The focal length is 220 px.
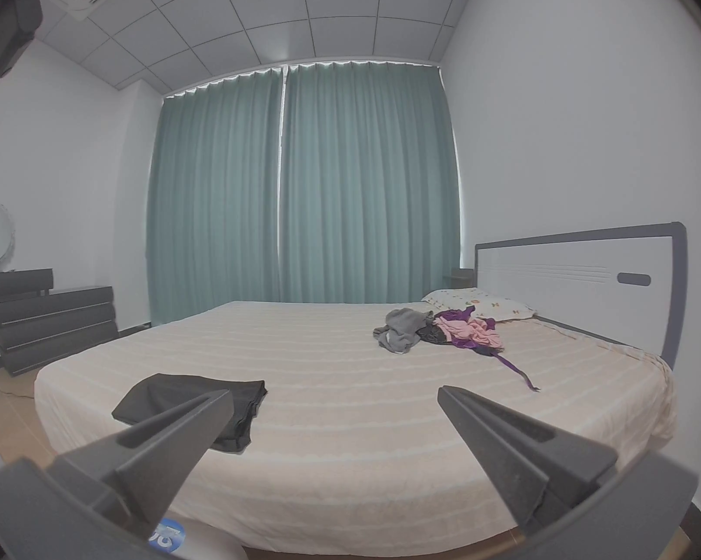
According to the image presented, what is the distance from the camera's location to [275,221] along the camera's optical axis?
1.965 metres

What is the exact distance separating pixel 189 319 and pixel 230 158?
168.0cm

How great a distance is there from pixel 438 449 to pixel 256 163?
7.769ft

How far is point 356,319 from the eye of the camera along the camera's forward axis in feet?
3.971

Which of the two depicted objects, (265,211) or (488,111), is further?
(265,211)

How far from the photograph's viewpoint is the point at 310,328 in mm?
1017

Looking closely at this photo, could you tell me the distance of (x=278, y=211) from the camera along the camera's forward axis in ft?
6.409

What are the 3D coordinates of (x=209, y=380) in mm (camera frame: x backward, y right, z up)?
(-455, -338, -246)

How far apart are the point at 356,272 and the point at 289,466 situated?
5.853 ft

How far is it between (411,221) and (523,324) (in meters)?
1.296

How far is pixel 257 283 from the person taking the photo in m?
2.017

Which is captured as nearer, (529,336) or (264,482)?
(264,482)

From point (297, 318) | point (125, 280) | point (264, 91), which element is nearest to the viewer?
point (297, 318)

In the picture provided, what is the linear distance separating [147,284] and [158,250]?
42.0 cm

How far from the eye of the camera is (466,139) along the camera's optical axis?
167.8cm

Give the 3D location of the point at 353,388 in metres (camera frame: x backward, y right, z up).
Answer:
(-0.521, 0.010, -0.264)

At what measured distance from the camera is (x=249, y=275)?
6.595 feet

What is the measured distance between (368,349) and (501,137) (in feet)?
5.271

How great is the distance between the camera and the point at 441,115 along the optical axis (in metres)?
1.892

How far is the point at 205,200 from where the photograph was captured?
6.347 ft

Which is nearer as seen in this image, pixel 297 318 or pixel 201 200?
pixel 297 318

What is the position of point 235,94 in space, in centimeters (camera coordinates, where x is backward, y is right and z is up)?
(-183.1, -120.9, 203.1)

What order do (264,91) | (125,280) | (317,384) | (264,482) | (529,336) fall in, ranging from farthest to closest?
(264,91) > (125,280) > (529,336) > (317,384) > (264,482)
